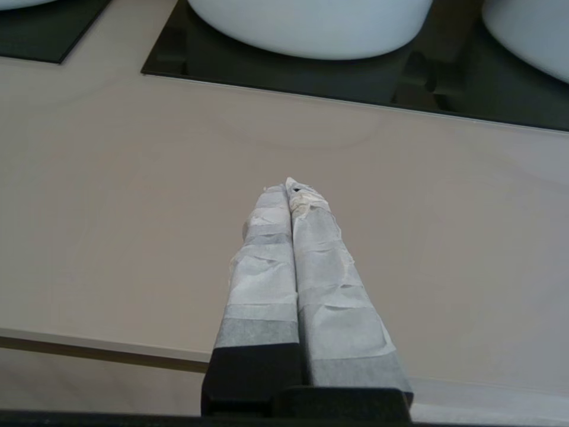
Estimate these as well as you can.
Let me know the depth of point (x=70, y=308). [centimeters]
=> It's 23.5 centimeters away.
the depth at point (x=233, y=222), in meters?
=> Approximately 0.289 meters.
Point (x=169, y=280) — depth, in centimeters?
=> The depth is 25.5 centimeters.
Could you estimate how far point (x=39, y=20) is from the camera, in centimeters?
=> Point (x=39, y=20) sits about 40.6 centimeters away.
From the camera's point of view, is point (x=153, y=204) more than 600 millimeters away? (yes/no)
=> no
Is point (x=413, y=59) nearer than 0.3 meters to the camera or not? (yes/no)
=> no
